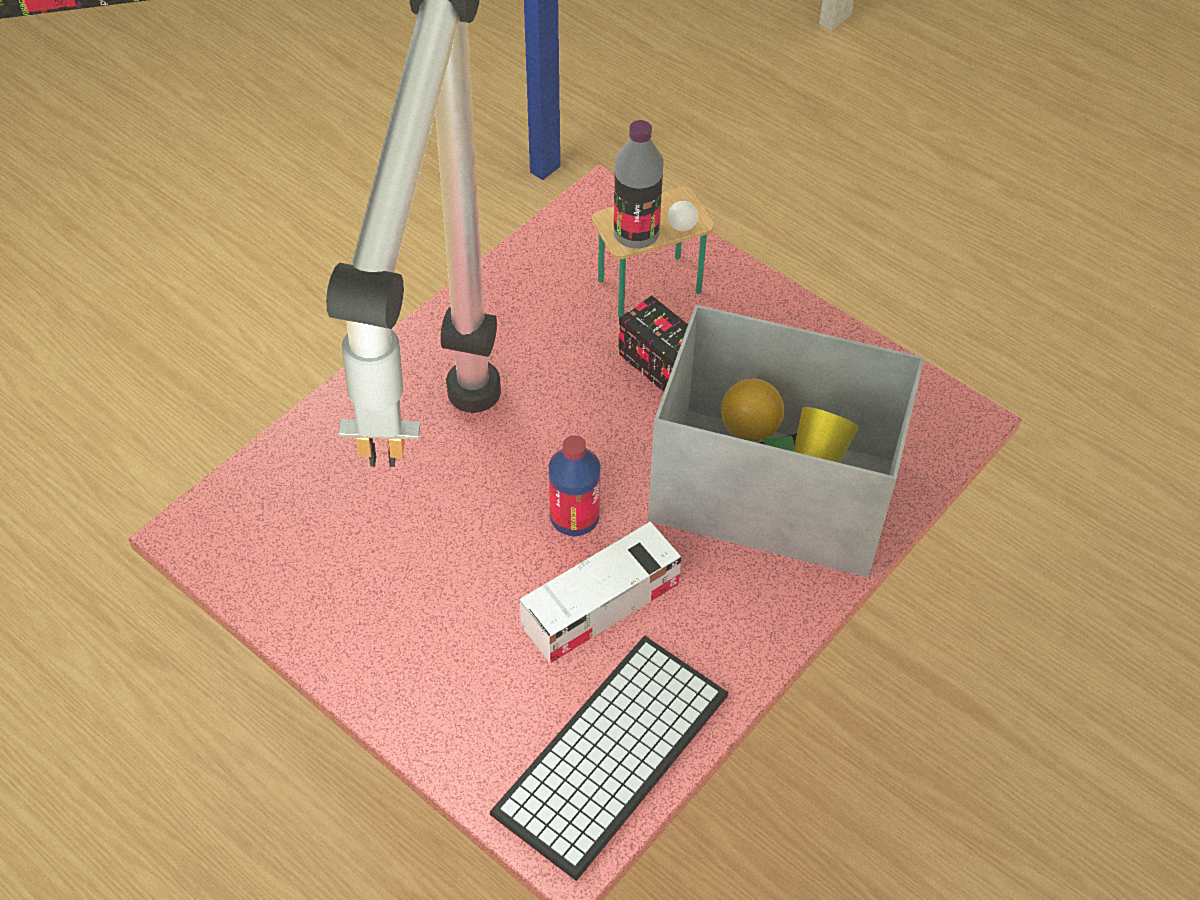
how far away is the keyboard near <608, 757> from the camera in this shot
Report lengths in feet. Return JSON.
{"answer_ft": 6.0}

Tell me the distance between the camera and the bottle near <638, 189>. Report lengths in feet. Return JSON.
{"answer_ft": 6.8}

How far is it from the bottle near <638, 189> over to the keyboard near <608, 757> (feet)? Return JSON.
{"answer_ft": 2.5}

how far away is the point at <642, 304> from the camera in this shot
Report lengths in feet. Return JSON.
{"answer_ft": 7.1}

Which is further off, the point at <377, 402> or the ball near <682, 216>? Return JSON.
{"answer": "ball near <682, 216>"}

